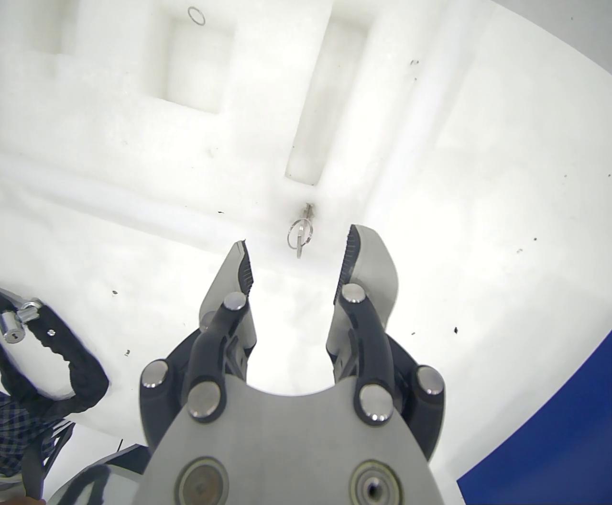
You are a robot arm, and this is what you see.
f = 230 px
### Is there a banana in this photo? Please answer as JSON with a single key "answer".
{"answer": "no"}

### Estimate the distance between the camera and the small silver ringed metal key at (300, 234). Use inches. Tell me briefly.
Depth: 6.2 inches.

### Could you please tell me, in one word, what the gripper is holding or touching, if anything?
Nothing

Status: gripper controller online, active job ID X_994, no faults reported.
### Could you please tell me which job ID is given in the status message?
Job ID X_994

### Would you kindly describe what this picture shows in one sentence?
A two-fingered robotic gripper with open jaws is seen over a white surface with rectangular recesses, with a small metal item on a ring lying ahead of it and a blue area at the lower right.

